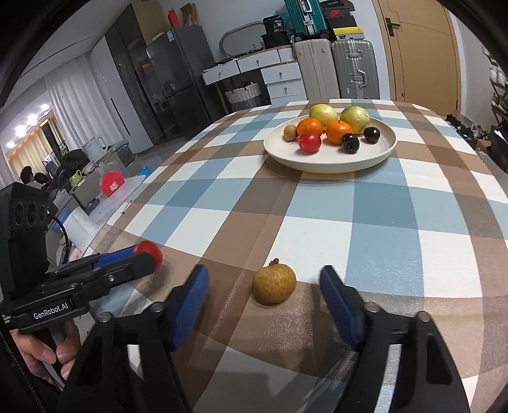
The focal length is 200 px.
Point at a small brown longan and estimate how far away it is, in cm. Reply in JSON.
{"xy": [275, 283], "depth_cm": 11.9}
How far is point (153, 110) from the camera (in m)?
2.17
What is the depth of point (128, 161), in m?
1.53
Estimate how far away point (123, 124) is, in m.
2.46
